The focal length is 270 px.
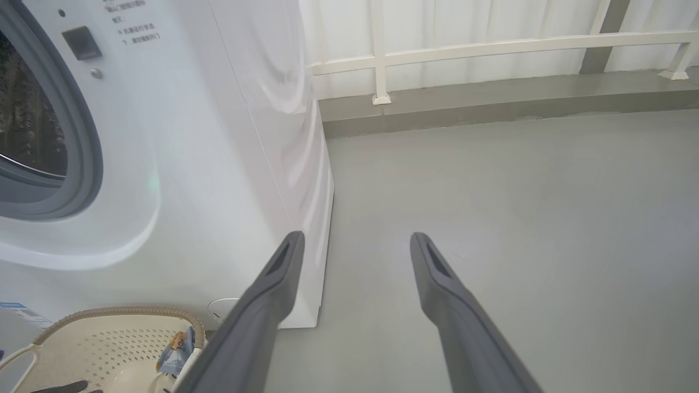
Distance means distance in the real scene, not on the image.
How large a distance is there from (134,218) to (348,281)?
1.188ft

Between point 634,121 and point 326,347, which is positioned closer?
point 326,347

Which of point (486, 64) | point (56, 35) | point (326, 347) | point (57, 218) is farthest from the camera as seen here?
point (486, 64)

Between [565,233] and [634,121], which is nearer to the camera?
[565,233]

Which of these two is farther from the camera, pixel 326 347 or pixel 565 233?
pixel 565 233

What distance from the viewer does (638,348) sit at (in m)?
0.363

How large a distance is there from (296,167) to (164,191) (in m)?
0.175

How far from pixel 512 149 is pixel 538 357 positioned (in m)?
0.603

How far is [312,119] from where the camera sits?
530 millimetres

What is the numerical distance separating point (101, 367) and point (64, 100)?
1.485 feet

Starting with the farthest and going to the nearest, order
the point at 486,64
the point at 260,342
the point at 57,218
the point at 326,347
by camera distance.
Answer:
the point at 486,64, the point at 326,347, the point at 57,218, the point at 260,342

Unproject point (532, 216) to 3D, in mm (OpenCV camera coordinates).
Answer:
(405, 47, 588)

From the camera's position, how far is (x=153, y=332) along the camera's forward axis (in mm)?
407

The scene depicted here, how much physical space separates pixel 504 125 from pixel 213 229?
0.965 m

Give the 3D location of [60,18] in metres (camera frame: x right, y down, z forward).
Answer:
(-0.211, -0.130, 0.181)

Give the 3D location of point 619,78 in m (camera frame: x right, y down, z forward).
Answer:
(1.000, -0.431, 0.942)

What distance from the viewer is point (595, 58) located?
3.285 feet

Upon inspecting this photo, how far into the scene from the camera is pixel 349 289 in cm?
51.5

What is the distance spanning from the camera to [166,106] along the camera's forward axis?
20.7 centimetres

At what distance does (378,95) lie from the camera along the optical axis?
3.321 ft

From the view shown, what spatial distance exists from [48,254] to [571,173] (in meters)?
1.054

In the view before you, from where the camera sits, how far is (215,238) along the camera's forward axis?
1.000ft

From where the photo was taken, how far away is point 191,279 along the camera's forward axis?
359mm
